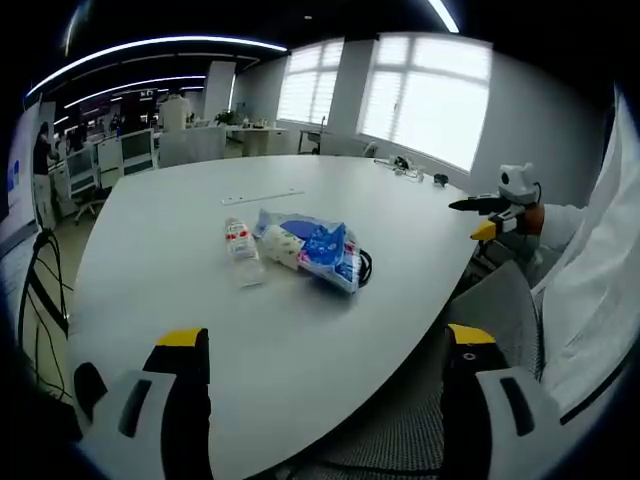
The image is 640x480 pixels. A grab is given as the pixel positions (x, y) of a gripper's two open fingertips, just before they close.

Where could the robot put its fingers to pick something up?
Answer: [[221, 249], [256, 242]]

